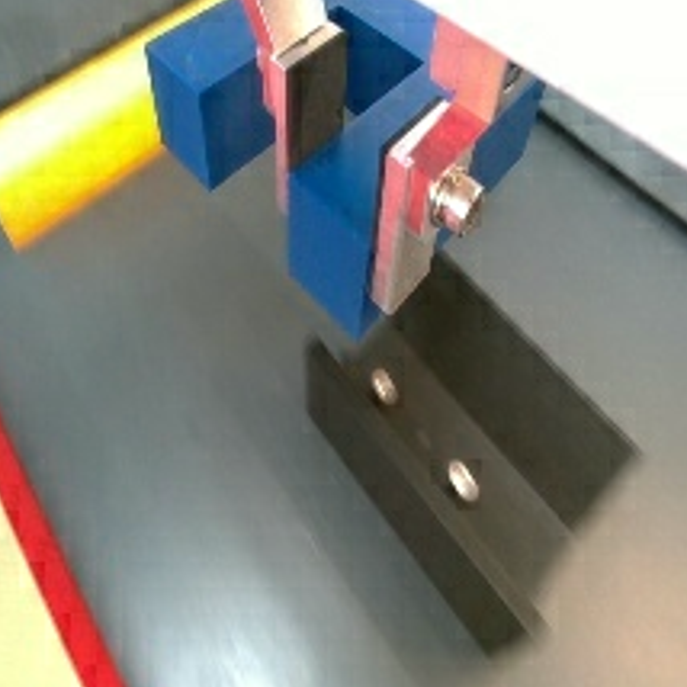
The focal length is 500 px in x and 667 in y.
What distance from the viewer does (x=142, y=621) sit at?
21.4 centimetres

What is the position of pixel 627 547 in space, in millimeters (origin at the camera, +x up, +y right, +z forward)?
(-71, 131, 239)

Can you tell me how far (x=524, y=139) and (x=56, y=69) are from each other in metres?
0.328

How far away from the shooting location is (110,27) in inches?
14.33

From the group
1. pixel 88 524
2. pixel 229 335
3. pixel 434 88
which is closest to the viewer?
pixel 434 88

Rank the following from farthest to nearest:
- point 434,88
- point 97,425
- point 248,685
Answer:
point 97,425 > point 248,685 > point 434,88

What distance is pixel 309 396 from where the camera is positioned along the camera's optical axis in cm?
24.2

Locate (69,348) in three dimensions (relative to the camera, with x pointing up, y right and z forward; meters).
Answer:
(-0.002, -0.150, 0.267)

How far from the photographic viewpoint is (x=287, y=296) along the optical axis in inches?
11.28

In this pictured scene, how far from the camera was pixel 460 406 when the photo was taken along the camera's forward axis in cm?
25.6

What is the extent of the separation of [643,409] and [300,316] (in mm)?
185

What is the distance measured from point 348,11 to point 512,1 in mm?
140

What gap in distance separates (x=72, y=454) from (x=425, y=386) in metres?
0.179

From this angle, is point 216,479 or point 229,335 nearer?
point 216,479

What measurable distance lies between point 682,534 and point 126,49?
37.1 cm

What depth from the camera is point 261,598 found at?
0.221m

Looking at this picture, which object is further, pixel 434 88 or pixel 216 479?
pixel 216 479

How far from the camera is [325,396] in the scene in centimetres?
22.4

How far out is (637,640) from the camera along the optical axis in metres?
0.223

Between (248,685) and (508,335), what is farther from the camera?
(508,335)

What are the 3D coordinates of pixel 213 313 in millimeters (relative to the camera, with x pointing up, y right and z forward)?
(13, -73, 280)

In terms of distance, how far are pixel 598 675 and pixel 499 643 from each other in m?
0.053

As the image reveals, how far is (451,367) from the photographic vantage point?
257 mm
